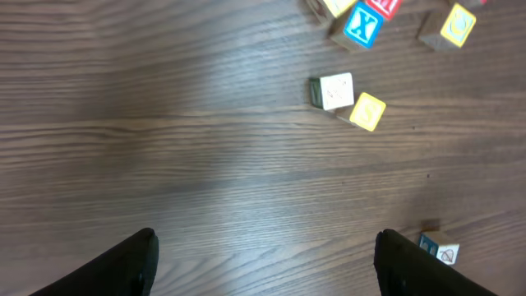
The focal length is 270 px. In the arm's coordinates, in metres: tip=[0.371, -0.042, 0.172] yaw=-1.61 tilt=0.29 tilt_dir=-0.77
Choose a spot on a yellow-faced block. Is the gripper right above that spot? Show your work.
Yellow-faced block: pixel (370, 108)
Spot straight below the gripper: (227, 138)
Offset right in the image ~ 0.136 m
Offset up in the image ~ 0.033 m
Image right, in the arm's axes = (cos(yaw), sin(yaw)) = (cos(-1.61), sin(-1.61)) = (-0.039, -0.999)
Image up, in the arm's axes = (-sin(yaw), cos(yaw)) = (0.999, -0.039)
Move = offset right * image right + offset up * image up = 0.136 * (-0.039, -0.999) + 0.033 * (0.999, -0.039) = (0.028, -0.137) m
Target = tip + move = (0.371, -0.042) + (0.028, -0.137) = (0.399, -0.179) m
Length of the move = sqrt(0.028**2 + (-0.137)**2) = 0.140 m
Lined up (within 0.02 m)? 0.140 >= 0.02, so no
